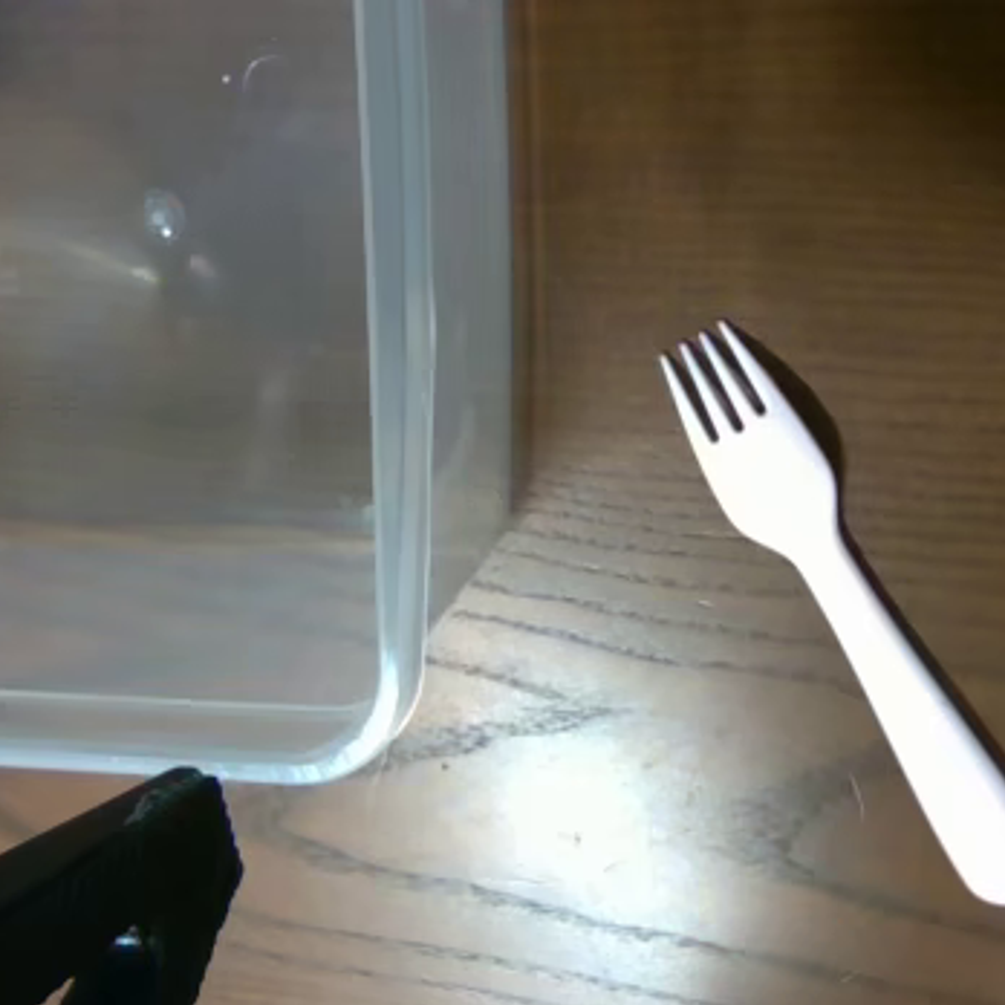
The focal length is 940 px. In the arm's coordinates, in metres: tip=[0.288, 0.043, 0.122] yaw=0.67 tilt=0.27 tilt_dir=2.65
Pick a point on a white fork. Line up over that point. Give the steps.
White fork: at (763, 463)
Spot straight below the gripper: (707, 559)
Error right in the image ~ 0.012 m
Error up in the image ~ 0.025 m
Image right, in the arm's axes = (cos(yaw), sin(yaw)) = (cos(0.67), sin(0.67)) = (0.784, 0.621)
Image up, in the arm's axes = (-sin(yaw), cos(yaw)) = (-0.621, 0.784)
Move = error right * image right + error up * image up = 0.012 * (0.784, 0.621) + 0.025 * (-0.621, 0.784) = (-0.006, 0.027) m
New position = tip + move = (0.288, 0.043) + (-0.006, 0.027) = (0.282, 0.070) m
Length of the move = sqrt((-0.006)**2 + 0.027**2) = 0.028 m
Lined up already (within 0.02 m)? 0.028 >= 0.02, so no
